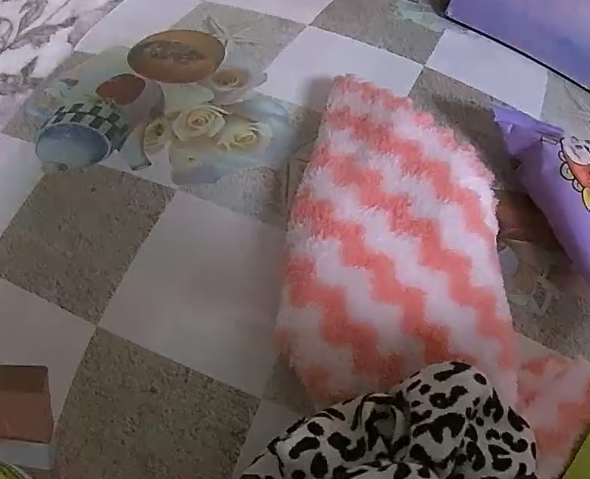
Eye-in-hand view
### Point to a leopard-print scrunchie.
(395, 474)

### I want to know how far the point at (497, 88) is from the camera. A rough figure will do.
0.23 m

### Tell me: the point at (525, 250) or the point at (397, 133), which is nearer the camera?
the point at (397, 133)

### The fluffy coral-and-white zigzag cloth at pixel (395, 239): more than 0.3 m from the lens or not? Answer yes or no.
no

